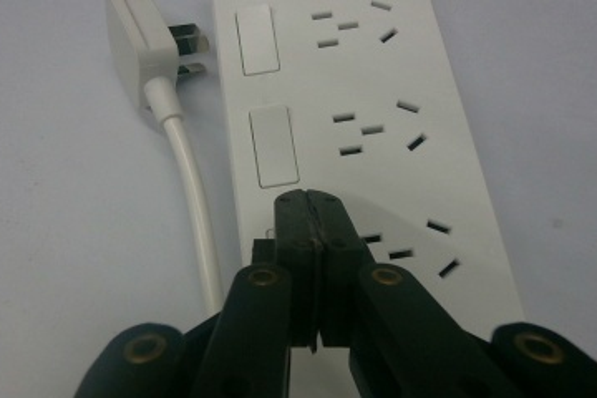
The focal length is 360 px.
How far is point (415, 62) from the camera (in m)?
0.132
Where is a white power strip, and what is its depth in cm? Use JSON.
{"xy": [347, 120], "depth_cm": 12.8}
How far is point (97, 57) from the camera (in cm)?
16.9
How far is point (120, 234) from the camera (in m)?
0.148
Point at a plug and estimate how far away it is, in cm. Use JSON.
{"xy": [148, 43], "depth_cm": 12.9}
